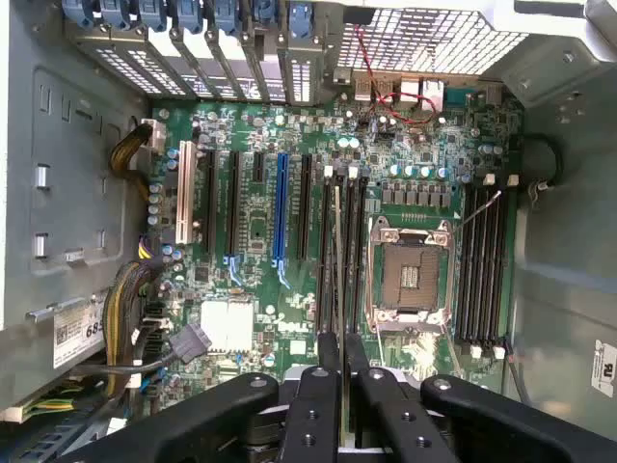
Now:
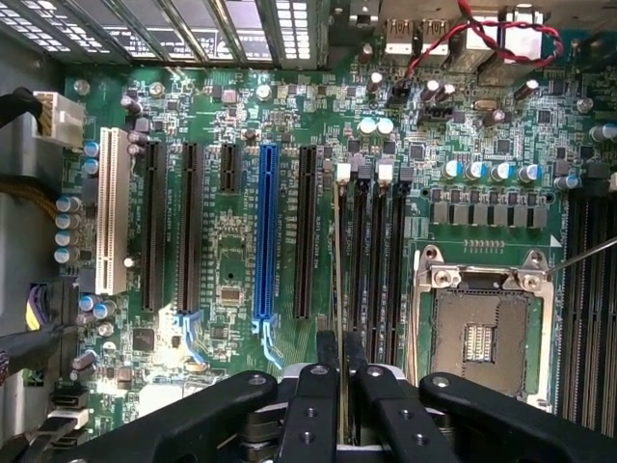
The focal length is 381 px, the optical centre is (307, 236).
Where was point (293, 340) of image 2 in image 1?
[296, 274]
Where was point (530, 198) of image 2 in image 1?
[442, 188]
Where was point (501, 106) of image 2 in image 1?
[425, 132]
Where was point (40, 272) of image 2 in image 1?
[138, 230]
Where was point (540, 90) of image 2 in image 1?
[449, 122]
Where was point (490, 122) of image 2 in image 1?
[418, 142]
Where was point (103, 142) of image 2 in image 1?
[181, 150]
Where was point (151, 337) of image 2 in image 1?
[206, 272]
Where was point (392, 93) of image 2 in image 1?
[359, 123]
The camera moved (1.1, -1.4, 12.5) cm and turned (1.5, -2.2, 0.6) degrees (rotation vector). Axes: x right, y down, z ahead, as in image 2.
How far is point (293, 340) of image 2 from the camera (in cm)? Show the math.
Same point in image 1: (296, 274)
Lens distortion: small
Without the rotation = (296, 274) rotated by (-1.5, 2.2, -0.6) degrees = (311, 284)
Shift in y = 284 - 340 = -56 px
Pixels from centre = 284 - 236 = 48 px
Depth = (focal length · move down - pixels from centre · move ahead) / shift = (381 · (-1.4) - 48 · 12.5) / (-56) = (-533.4 - 600) / (-56) = -1133.4 / (-56) = 20.2 cm
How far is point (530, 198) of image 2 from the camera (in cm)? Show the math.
Same point in image 1: (442, 188)
Lens distortion: small
Without the rotation = (442, 188) rotated by (-1.5, 2.2, -0.6) degrees = (458, 196)
Shift in x = 458 - 530 = -72 px
Pixels from centre = 458 - 307 = 151 px
Depth = (focal length · move right - pixels from centre · move ahead) / shift = (381 · 1.1 - 151 · 12.5) / (-72) = (419.1 - 1887.5) / (-72) = -1468.4 / (-72) = 20.4 cm
